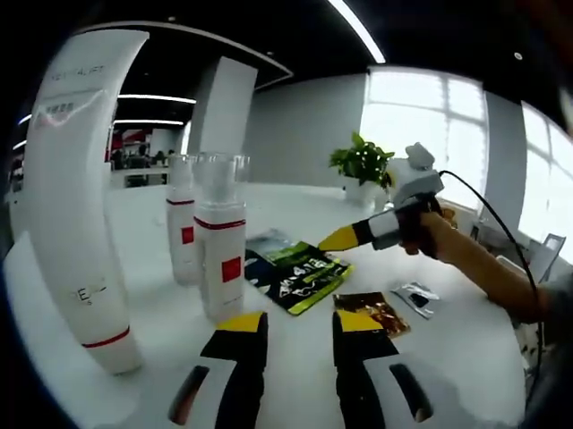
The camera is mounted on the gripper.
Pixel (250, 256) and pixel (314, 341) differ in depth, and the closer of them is pixel (314, 341).
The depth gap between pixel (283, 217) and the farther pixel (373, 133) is 1.65 m.
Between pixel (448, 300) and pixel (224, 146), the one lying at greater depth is pixel (224, 146).
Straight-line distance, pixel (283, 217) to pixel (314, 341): 0.34 m.
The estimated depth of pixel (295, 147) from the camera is 2.84 m.
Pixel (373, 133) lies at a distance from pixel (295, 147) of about 1.26 m.
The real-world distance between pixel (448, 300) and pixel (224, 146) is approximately 2.88 m.
